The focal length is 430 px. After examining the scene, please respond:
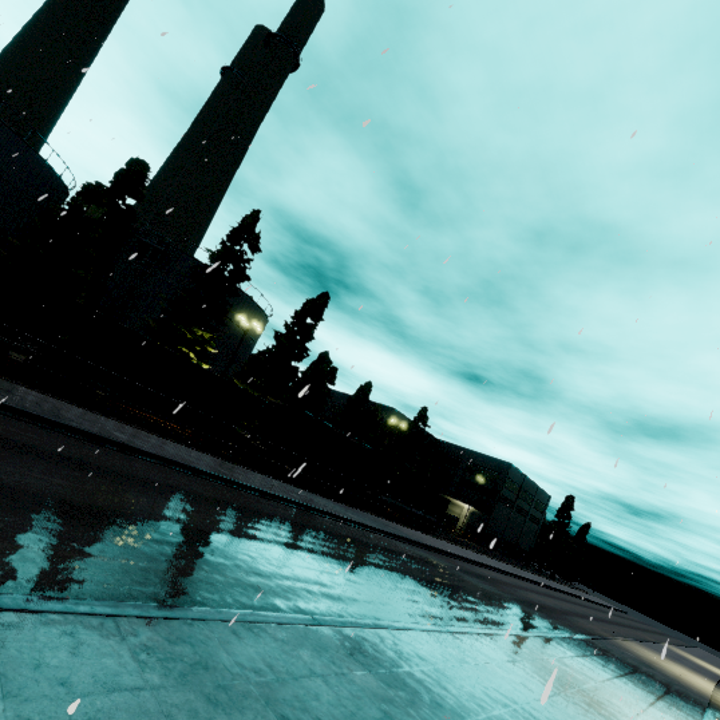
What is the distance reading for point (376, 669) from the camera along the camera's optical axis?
22.1 feet

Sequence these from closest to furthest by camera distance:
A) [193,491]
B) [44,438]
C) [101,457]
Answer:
[44,438]
[101,457]
[193,491]

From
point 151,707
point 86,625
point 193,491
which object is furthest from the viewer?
point 193,491

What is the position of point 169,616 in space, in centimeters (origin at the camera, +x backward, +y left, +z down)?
(-544, 252, 341)

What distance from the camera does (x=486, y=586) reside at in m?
25.6

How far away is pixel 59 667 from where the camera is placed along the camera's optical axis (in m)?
3.79

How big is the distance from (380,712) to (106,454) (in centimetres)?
1236

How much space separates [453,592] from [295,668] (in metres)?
15.2

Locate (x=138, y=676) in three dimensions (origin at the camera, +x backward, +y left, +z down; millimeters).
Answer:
(-4121, 2241, 3220)

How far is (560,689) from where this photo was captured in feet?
33.9

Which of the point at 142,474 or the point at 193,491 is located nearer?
the point at 142,474

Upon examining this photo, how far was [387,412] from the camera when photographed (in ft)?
246

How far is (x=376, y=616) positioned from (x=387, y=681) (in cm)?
409

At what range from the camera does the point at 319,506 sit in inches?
952

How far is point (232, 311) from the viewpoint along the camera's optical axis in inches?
1519

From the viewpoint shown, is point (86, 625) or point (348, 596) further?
point (348, 596)

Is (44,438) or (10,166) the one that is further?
(10,166)

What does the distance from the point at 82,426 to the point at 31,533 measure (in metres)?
10.1

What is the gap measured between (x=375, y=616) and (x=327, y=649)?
13.6 ft

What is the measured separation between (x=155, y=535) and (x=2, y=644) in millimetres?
5376

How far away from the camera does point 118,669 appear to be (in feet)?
13.4

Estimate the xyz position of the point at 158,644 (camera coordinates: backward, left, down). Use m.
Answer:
(-4.79, 2.36, 3.35)

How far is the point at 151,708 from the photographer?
12.4 feet
